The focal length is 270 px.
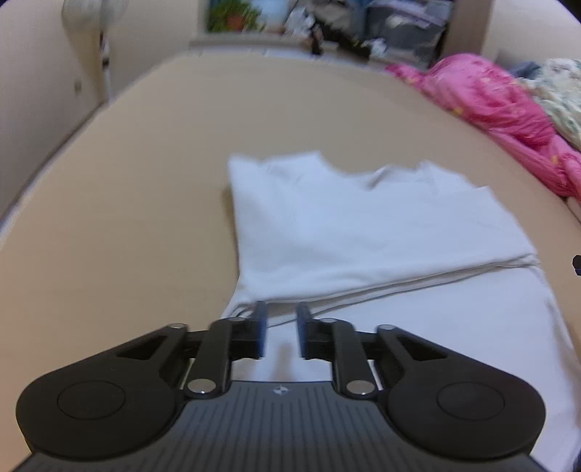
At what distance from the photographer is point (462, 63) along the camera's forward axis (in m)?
0.889

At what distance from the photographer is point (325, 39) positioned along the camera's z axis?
1503 millimetres

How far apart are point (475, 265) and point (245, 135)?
400 mm

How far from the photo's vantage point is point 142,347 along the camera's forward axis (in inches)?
3.09

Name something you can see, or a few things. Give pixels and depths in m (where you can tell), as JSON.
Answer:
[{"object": "white shirt", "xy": [363, 232]}, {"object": "bed", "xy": [145, 217], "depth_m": 0.281}]

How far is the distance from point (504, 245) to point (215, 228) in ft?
1.257

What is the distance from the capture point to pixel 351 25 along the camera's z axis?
159.3 centimetres

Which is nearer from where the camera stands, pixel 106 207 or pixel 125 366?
pixel 125 366

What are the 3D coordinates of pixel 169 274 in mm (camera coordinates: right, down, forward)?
(-105, 31, 236)

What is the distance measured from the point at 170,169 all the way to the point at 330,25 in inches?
74.24

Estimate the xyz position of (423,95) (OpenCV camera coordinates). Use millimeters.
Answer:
(661, -680, 1014)

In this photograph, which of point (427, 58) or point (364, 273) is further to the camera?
point (427, 58)

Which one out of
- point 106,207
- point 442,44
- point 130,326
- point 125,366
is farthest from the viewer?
point 442,44

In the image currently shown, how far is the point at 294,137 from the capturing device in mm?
452

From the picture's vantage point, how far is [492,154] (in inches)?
25.07

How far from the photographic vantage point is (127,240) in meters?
0.256

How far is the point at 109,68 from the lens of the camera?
1.300 metres

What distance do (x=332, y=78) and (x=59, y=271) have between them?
3.209 ft
